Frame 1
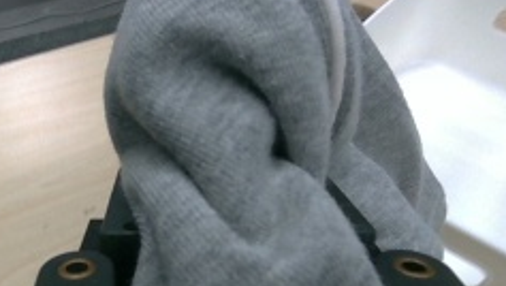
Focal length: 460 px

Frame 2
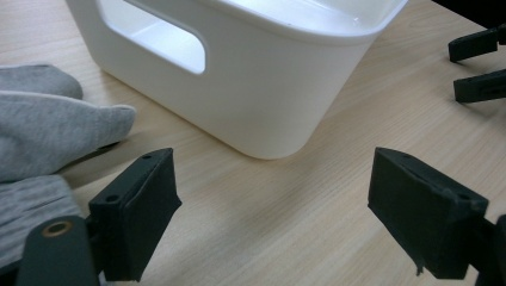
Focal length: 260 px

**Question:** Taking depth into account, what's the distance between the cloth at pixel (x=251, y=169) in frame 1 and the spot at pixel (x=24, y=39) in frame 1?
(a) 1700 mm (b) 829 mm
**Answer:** (a) 1700 mm

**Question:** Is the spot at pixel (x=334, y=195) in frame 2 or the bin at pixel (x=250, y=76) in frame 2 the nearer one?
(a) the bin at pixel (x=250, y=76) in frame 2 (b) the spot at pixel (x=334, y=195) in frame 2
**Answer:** (a) the bin at pixel (x=250, y=76) in frame 2

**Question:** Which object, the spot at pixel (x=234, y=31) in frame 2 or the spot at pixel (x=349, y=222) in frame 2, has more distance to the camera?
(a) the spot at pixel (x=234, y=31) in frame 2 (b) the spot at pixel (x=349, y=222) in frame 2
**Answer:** (b) the spot at pixel (x=349, y=222) in frame 2

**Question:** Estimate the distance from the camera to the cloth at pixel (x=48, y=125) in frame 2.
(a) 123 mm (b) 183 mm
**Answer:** (a) 123 mm

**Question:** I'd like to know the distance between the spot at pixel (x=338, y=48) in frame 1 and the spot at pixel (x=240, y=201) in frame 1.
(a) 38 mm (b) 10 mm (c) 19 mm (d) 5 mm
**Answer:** (a) 38 mm

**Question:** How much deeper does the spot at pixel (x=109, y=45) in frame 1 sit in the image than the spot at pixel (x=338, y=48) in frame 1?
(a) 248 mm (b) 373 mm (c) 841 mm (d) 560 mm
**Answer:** (b) 373 mm

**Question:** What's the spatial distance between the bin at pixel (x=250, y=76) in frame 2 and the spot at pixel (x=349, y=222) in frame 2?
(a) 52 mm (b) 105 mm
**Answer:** (b) 105 mm

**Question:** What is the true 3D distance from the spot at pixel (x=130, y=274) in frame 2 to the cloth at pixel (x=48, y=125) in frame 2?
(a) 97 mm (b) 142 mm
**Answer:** (a) 97 mm

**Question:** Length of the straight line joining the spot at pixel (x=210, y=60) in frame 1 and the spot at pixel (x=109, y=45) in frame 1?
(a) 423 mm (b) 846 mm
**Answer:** (a) 423 mm

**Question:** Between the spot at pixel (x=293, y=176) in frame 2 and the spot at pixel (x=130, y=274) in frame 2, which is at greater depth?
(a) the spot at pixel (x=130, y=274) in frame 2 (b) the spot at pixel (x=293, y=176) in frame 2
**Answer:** (b) the spot at pixel (x=293, y=176) in frame 2

